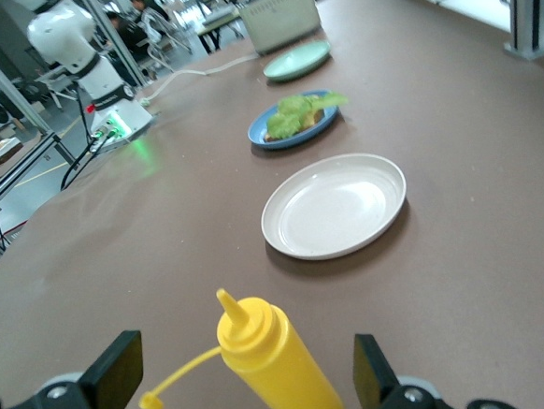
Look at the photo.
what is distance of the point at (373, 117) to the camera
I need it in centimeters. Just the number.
65.2

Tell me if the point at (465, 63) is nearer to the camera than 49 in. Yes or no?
Yes.

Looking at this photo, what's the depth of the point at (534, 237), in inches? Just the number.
13.7

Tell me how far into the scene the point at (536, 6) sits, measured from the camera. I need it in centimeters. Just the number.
55.2

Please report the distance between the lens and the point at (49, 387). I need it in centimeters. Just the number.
10.8

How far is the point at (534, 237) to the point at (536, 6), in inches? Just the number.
16.6

